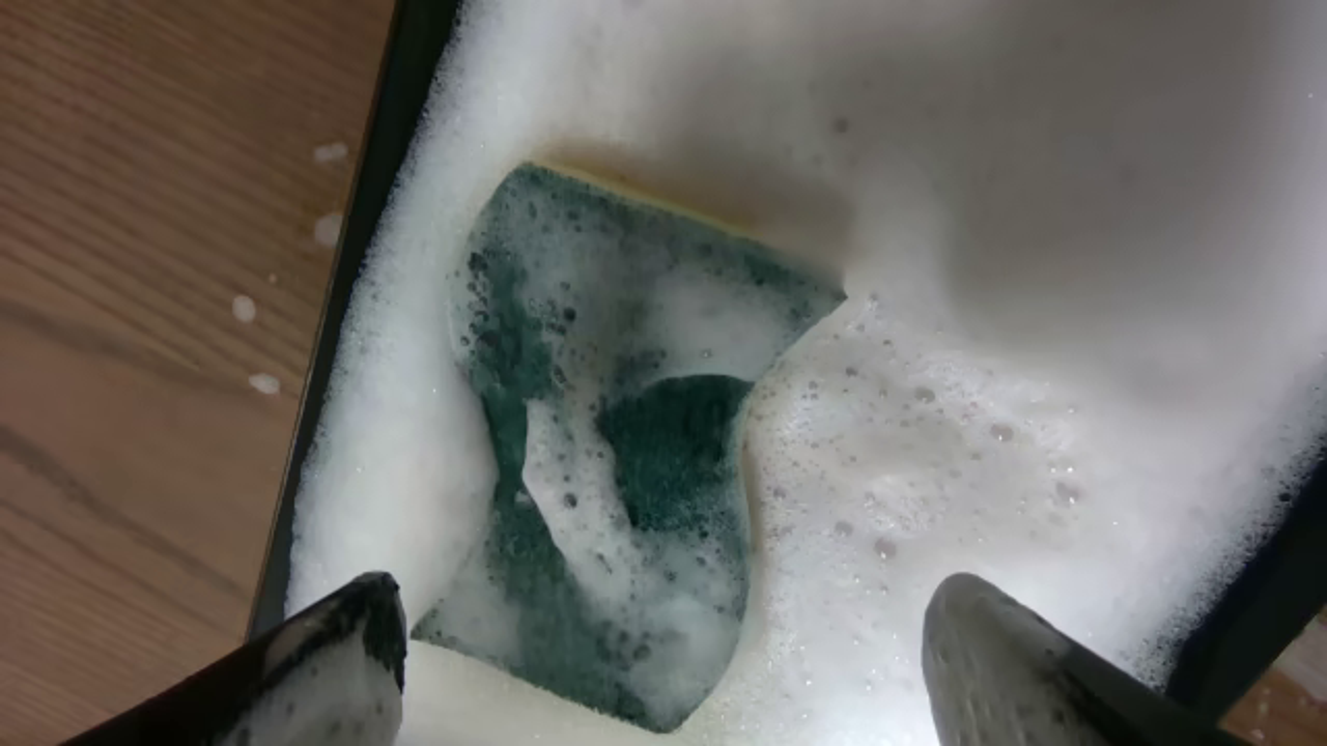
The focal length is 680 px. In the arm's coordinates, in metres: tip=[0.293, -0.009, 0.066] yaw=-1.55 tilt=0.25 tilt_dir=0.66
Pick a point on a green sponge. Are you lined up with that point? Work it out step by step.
Green sponge: at (623, 477)
Where the gripper would land: (697, 480)
Error right in the image ~ -0.016 m
Error up in the image ~ 0.000 m
Image right, in the arm's axes = (cos(yaw), sin(yaw)) = (cos(-1.55), sin(-1.55)) = (0.021, -1.000)
Image up, in the arm's axes = (-sin(yaw), cos(yaw)) = (1.000, 0.021)
Move = error right * image right + error up * image up = -0.016 * (0.021, -1.000) + 0.000 * (1.000, 0.021) = (0.000, 0.016) m
Target = tip + move = (0.293, -0.009) + (0.000, 0.016) = (0.293, 0.007) m
Distance to move = sqrt(0.000**2 + 0.016**2) = 0.016 m
Lined up (within 0.02 m)? 0.016 < 0.02, so yes
